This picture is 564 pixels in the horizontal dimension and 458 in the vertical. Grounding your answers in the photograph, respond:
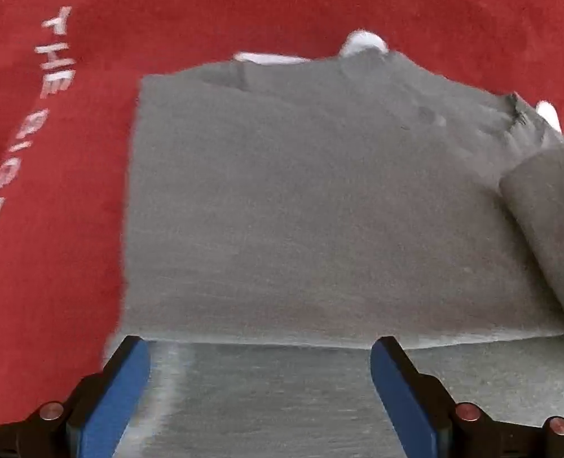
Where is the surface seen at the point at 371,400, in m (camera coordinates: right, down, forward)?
(0.043, 0.079, 0.144)

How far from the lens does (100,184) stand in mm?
185

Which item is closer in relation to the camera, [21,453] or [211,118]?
[21,453]

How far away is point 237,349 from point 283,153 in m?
0.105

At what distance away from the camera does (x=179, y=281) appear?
0.146 meters

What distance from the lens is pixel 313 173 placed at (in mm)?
182

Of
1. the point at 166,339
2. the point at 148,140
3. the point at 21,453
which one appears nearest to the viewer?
the point at 21,453

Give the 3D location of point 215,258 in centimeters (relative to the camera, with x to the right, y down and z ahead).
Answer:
(-2.9, 1.3, 15.2)

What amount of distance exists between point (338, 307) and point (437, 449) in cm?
8.1

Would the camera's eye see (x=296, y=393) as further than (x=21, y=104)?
No

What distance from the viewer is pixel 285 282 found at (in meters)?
0.146

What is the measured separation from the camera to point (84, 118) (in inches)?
8.44

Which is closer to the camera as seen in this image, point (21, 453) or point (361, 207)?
point (21, 453)

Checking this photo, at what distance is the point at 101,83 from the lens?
232 millimetres

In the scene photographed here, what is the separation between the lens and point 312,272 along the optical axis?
0.150m

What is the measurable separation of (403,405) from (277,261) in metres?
0.087

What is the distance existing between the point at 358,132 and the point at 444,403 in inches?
6.36

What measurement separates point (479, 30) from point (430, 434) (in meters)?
0.273

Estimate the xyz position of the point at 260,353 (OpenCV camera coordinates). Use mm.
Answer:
(-9, 54, 144)

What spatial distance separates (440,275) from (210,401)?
118 millimetres

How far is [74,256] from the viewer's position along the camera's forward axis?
0.542 ft

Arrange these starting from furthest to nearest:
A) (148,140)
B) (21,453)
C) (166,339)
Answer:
(148,140) > (166,339) > (21,453)

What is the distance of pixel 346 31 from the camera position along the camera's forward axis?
227 mm
